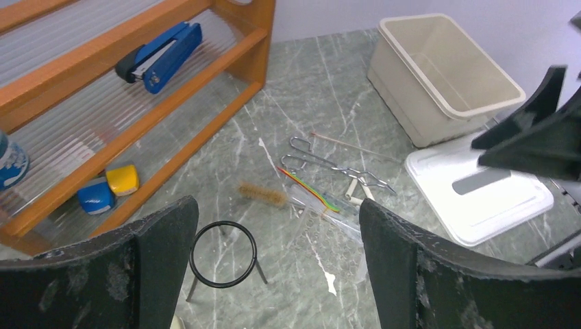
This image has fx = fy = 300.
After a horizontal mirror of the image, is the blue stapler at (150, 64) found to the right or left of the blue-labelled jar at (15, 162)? left
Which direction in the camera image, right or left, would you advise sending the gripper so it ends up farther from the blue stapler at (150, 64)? right
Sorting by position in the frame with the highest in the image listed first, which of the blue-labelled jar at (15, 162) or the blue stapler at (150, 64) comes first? the blue stapler
